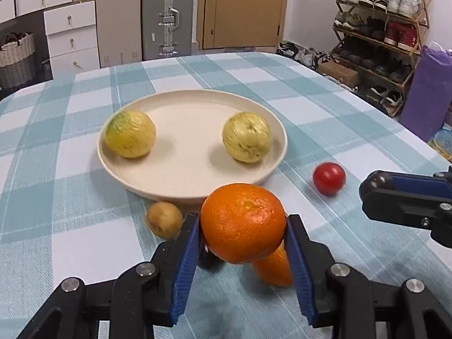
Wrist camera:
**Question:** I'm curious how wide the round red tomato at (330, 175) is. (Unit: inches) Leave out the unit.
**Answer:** 1.4

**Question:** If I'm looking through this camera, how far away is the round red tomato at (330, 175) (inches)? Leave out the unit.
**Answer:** 10.2

